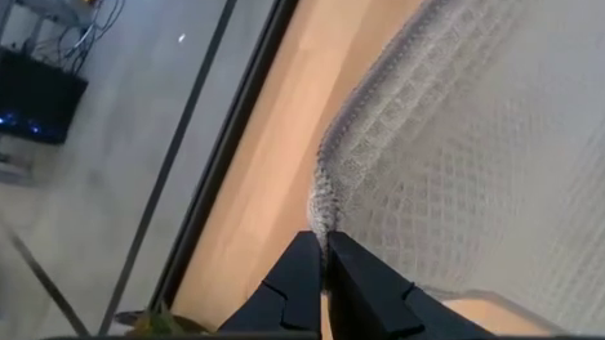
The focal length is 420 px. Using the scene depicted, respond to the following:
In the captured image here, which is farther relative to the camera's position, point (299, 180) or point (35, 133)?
point (35, 133)

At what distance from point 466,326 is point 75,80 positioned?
301.8 centimetres

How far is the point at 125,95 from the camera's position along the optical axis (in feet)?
7.774

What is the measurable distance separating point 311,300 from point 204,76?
206.0cm

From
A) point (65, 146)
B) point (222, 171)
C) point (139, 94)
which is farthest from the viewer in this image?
point (65, 146)

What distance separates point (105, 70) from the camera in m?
2.568

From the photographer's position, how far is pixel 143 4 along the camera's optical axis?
2492 millimetres

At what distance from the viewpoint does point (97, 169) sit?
7.742 ft

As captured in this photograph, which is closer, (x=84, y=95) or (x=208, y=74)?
(x=208, y=74)

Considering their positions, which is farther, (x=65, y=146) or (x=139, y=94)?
(x=65, y=146)

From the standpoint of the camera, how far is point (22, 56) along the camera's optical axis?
2385mm

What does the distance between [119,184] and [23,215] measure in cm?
107.0

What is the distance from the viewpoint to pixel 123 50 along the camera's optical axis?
249.9cm

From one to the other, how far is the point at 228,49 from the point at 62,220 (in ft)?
4.929

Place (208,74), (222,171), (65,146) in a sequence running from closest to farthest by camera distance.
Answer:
(222,171)
(208,74)
(65,146)

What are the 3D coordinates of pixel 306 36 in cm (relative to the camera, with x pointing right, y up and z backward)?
(0.4, 15.5, -49.3)

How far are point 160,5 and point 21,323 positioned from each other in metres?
2.114

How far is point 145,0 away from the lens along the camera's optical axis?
2493 millimetres

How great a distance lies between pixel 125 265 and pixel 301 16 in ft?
6.136

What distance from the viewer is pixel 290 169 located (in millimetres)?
459

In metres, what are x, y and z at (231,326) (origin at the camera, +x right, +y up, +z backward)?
(-0.011, -0.023, -0.060)

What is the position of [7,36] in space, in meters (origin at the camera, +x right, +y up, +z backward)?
(-1.961, 0.887, -2.684)

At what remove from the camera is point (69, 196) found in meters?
2.475
